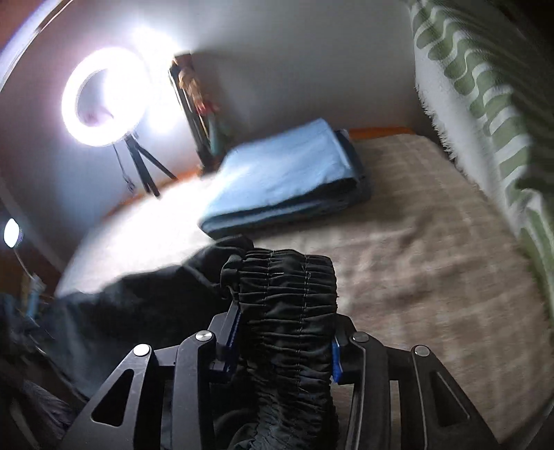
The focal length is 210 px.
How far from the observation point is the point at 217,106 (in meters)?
0.405

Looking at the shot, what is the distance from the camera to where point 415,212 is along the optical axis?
24.2 centimetres

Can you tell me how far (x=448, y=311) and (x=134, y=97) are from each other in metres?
0.737

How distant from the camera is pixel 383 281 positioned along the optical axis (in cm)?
19.8

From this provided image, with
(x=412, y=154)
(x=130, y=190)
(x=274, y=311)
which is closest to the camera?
(x=274, y=311)

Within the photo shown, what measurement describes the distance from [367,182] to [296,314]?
24.6cm

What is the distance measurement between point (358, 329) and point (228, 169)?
35.8 centimetres

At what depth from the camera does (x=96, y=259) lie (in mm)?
408

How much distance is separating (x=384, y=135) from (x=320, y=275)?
0.460 m

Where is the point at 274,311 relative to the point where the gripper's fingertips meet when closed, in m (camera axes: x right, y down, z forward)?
(-0.003, -0.003, -0.032)

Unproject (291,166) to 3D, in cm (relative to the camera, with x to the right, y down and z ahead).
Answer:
(2.1, -11.4, 32.4)

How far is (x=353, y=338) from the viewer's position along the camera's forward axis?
0.078 meters

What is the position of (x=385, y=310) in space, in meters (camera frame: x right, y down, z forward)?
(0.101, 0.067, 0.178)

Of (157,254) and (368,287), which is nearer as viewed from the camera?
(368,287)

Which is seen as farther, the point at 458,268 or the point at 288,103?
the point at 288,103

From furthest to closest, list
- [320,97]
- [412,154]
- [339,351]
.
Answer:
1. [320,97]
2. [412,154]
3. [339,351]

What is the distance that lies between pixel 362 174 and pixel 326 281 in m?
0.228

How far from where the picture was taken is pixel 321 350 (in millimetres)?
85

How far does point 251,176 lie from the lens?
13.81 inches

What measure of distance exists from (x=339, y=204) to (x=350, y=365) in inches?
8.62

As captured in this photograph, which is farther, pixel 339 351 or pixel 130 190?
pixel 130 190

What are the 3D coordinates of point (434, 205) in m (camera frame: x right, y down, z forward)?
(0.217, -0.047, 0.240)

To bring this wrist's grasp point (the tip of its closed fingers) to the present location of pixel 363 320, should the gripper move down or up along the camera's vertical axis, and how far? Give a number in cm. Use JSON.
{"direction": "down", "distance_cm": 3.9}

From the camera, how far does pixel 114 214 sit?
0.566m

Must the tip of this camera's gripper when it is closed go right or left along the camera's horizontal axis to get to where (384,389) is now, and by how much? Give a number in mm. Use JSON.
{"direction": "right", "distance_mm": 32}

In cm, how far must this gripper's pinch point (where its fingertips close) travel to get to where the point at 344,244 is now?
14.1

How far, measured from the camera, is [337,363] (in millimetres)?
71
